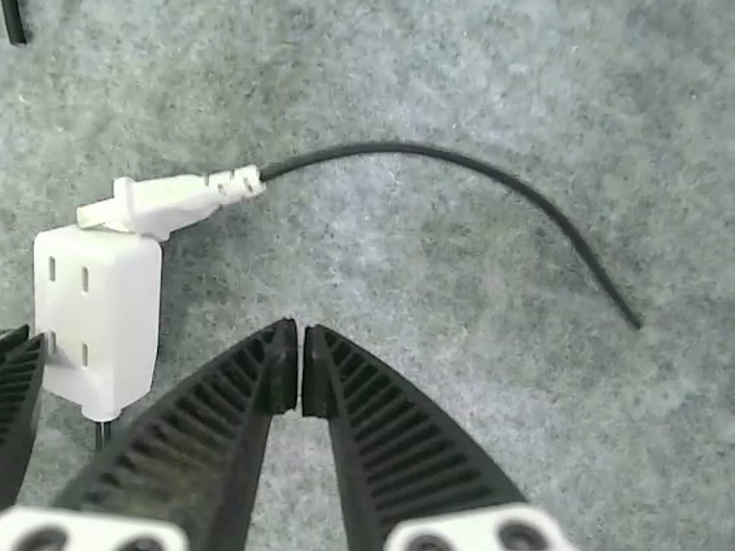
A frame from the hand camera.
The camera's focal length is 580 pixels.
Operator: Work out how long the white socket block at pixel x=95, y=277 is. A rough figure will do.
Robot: 5 cm
